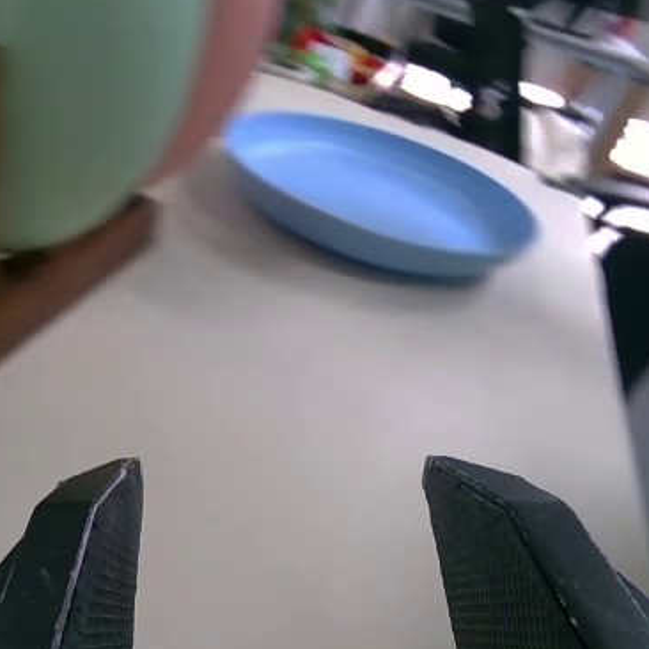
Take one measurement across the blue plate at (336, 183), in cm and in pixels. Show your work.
True size ~ 19.0 cm
Edges: (229, 148), (524, 246)
Apparent size = sqrt((524 - 229)**2 + (246 - 148)**2) = 311 px
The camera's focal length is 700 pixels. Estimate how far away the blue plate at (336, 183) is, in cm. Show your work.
Distance from the camera = focal length * true size / apparent size = 700 * 19.0 / 311 = 42.8 cm
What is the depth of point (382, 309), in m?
0.35
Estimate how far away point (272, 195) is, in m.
0.37
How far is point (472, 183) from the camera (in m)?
0.48
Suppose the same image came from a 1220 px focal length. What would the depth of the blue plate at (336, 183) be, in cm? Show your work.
Distance from the camera = focal length * true size / apparent size = 1220 * 19.0 / 311 = 74.5 cm
